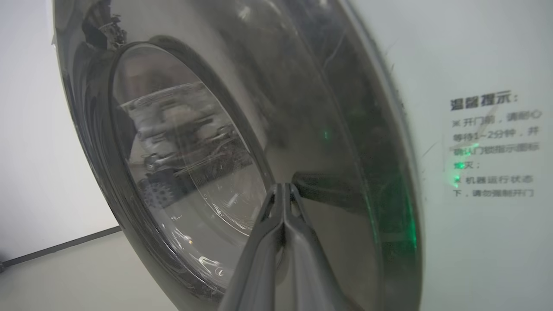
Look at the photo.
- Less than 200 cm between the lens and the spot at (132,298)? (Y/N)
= Y
